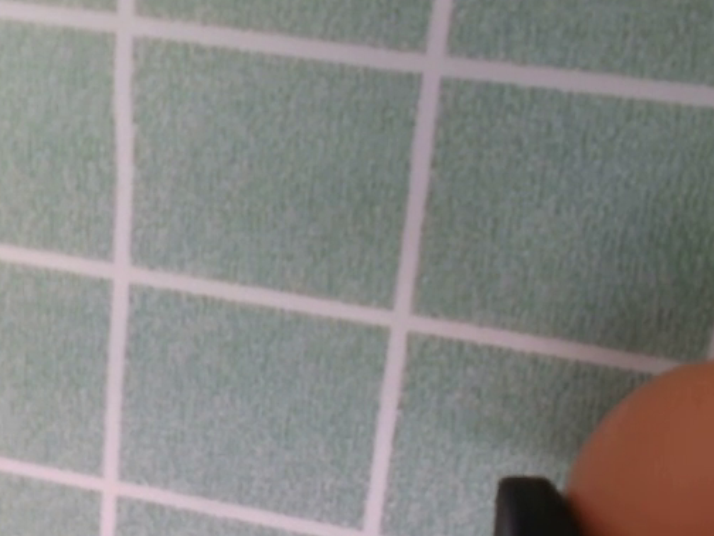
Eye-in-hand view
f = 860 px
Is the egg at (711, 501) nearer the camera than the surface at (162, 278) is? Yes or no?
Yes
